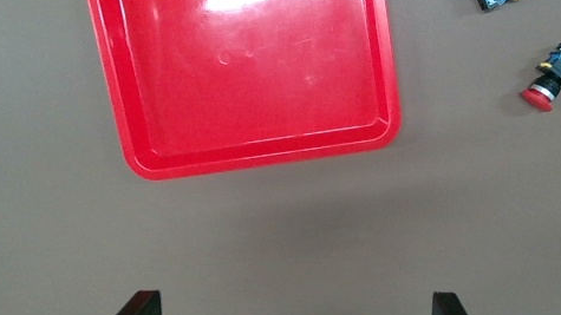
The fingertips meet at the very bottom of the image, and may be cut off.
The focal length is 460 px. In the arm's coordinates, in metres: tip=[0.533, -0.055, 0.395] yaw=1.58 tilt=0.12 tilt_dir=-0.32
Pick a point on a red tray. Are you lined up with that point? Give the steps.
Red tray: pixel (246, 47)
Going straight down, the gripper lands at: (331, 114)
Gap right in the image ≈ -0.100 m
Gap up in the image ≈ 0.081 m
Image right, in the arm's axes = (cos(yaw), sin(yaw)) = (cos(1.58), sin(1.58)) = (-0.009, 1.000)
Image up, in the arm's axes = (-sin(yaw), cos(yaw)) = (-1.000, -0.009)
Move = gap right × image right + gap up × image up = -0.100 × (-0.009, 1.000) + 0.081 × (-1.000, -0.009) = (-0.080, -0.101) m
Goal = tip + move = (0.533, -0.055) + (-0.080, -0.101) = (0.453, -0.156) m
Length of the move = √((-0.080)² + (-0.101)²) = 0.129 m
Lined up (within 0.02 m)? 0.129 ≥ 0.02, so no
